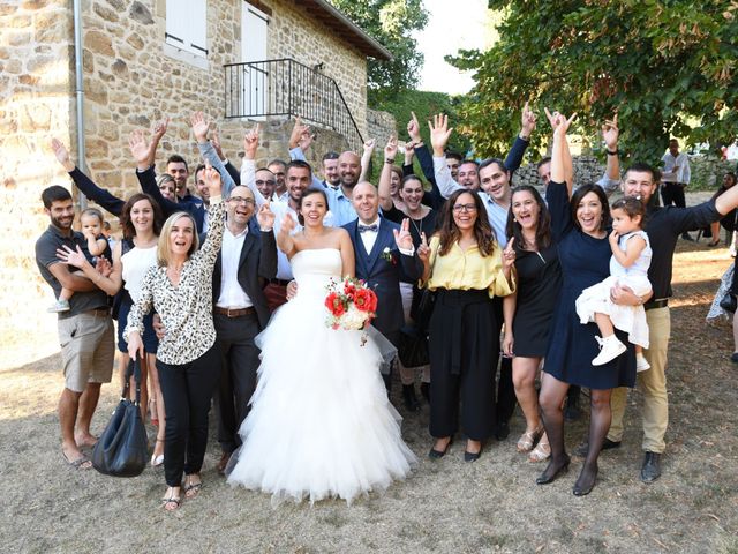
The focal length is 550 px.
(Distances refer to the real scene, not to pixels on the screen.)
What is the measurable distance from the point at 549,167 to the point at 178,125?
715 centimetres

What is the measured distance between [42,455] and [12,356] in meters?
3.40

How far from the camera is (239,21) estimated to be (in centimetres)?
1123

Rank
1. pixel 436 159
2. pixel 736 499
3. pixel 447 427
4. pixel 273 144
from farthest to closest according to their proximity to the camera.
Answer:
pixel 273 144 > pixel 436 159 > pixel 447 427 > pixel 736 499

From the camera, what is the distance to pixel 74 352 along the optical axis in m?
4.05

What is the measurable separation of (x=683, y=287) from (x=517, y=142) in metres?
5.39

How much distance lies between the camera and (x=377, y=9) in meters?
23.5

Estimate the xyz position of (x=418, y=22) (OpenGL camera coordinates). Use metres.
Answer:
(2.13, 11.06, -24.06)

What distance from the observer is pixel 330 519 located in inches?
135

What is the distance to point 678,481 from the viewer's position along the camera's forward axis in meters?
3.69

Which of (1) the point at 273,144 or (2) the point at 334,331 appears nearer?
(2) the point at 334,331

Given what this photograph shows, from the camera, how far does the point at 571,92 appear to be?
651cm

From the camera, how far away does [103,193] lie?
4836mm

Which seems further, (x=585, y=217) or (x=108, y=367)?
(x=108, y=367)

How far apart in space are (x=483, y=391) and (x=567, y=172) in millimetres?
1676

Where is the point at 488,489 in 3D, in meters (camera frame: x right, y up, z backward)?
(0.80, -1.43, -3.73)

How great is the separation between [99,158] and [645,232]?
726 centimetres

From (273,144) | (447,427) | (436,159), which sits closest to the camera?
(447,427)

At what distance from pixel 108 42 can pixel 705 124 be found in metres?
7.68

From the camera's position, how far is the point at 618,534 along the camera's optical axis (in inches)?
125

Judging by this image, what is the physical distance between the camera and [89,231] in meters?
4.16

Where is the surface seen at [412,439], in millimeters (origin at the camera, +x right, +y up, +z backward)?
(356, -1334, -4555)

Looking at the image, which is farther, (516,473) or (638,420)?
(638,420)
